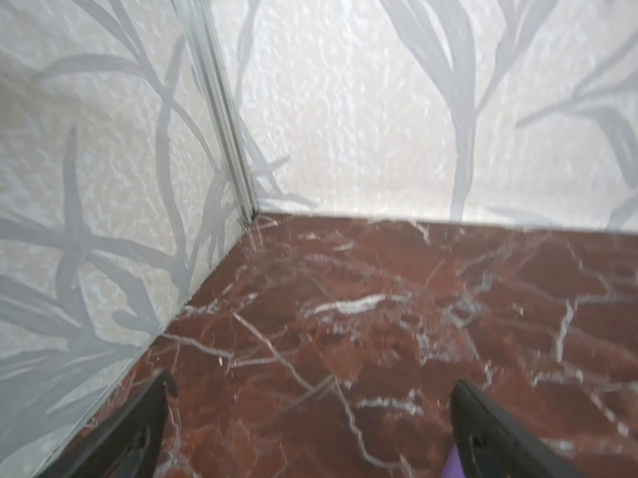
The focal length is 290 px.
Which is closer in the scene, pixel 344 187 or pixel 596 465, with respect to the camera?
pixel 596 465

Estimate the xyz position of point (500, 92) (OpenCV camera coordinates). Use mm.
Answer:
(240, -182, 386)

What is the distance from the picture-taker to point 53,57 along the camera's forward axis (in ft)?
0.906

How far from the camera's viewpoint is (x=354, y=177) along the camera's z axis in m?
0.508

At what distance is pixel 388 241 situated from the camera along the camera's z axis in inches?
17.30

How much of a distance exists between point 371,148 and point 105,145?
370mm

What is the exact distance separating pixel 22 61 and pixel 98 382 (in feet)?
1.085

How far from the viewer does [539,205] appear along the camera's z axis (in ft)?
1.456

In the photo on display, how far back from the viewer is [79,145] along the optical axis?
30.5 cm

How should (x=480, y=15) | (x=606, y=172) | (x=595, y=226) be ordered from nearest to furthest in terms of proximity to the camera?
(x=480, y=15), (x=606, y=172), (x=595, y=226)

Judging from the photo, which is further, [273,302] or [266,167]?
[266,167]

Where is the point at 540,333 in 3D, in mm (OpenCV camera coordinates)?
(217, 87, 293)

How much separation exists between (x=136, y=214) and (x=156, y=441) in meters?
0.358

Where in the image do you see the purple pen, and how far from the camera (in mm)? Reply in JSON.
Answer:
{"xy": [453, 470], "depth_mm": 206}

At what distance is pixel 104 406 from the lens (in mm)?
283

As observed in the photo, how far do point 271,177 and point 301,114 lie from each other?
131 mm

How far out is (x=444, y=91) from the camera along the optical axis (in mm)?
403

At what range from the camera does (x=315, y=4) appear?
389 mm
